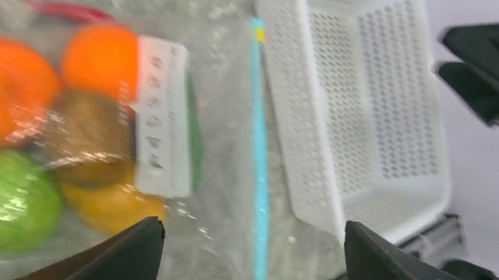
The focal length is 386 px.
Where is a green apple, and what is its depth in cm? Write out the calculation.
Location: (5, 203)
Edges: (10, 148), (10, 253)
Size in the image = 253 - 148 = 105 px
Actual size ≈ 6.8 cm
Depth = focal length * actual size / size in the image = 386 * 6.8 / 105 = 25.0 cm
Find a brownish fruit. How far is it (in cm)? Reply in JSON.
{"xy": [88, 137], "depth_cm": 24.9}
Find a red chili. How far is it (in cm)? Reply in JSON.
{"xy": [64, 12], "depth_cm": 31.9}
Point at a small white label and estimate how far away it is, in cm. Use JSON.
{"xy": [162, 116], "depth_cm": 27.8}
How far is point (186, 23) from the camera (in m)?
0.399
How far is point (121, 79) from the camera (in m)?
0.269
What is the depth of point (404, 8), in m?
0.533
